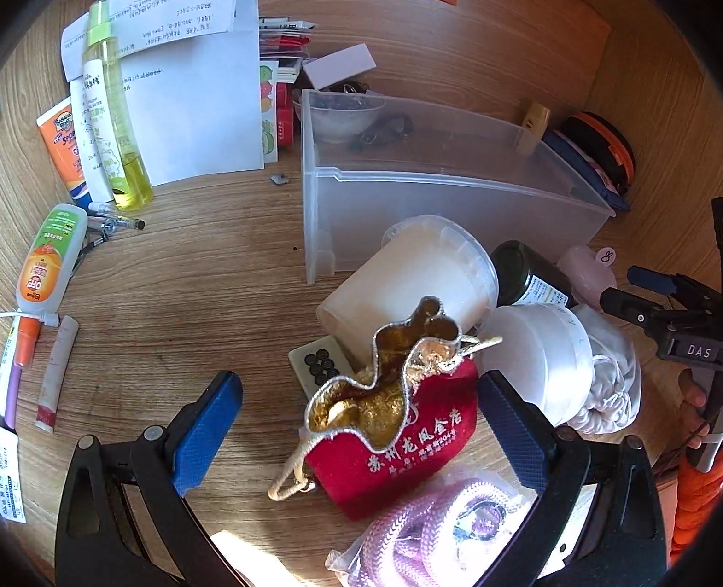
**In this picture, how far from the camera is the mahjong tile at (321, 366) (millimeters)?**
Approximately 124 millimeters

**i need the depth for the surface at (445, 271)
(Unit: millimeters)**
Approximately 108 millimeters

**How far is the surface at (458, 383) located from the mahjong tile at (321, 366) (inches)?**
Approximately 2.4 inches

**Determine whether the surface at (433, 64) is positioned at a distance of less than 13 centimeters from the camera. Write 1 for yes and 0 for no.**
0

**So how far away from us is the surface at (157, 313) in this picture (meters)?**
Approximately 0.144 meters

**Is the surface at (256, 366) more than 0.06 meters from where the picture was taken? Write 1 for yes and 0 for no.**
1

